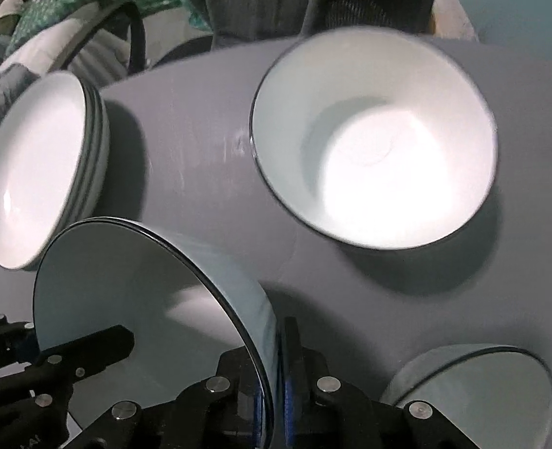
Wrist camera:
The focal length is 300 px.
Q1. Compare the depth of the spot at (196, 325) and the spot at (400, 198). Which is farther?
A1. spot at (400, 198)

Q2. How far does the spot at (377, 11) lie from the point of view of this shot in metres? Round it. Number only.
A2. 0.24

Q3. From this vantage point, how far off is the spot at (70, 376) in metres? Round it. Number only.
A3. 0.09

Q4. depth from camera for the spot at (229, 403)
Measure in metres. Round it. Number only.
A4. 0.07

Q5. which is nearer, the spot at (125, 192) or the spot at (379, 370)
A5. spot at (379, 370)

